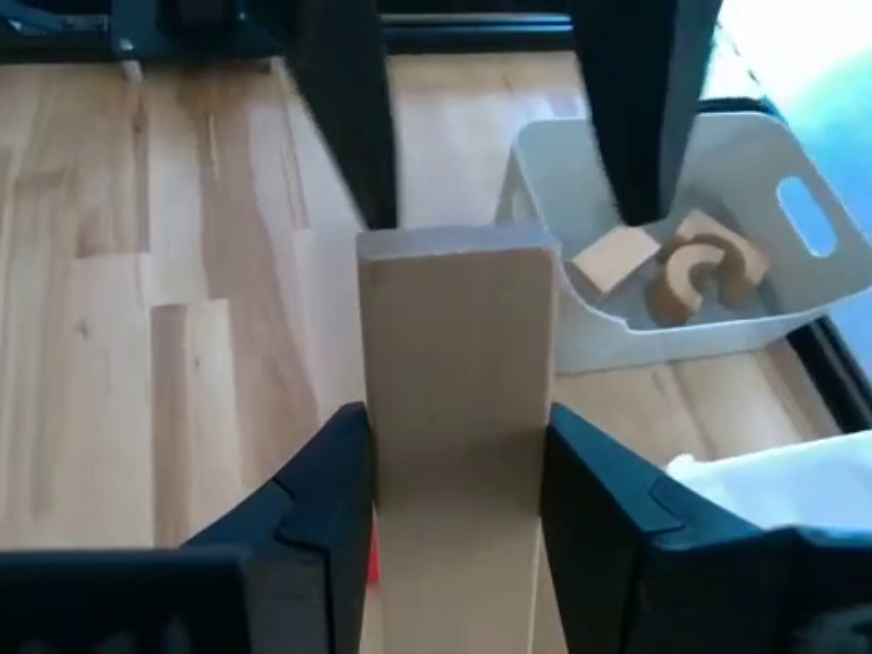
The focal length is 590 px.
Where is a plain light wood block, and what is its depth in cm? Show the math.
Location: (609, 260)
Endpoints: (600, 239), (627, 276)
Span in pixels = √((627 − 600)² + (276 − 239)²) = 46 px
Actual span ≈ 2.9 cm
Distance = focal length × actual span / span in pixels = 590 × 2.9 / 46 = 37.2 cm
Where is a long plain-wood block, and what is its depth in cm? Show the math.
Location: (456, 282)
Endpoints: (375, 439), (544, 439)
Span in pixels = 544 − 375 = 169 px
Actual span ≈ 2.7 cm
Distance = focal length × actual span / span in pixels = 590 × 2.7 / 169 = 9.4 cm
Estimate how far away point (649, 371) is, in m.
0.38
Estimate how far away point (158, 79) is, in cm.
44.6
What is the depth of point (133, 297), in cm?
35.3
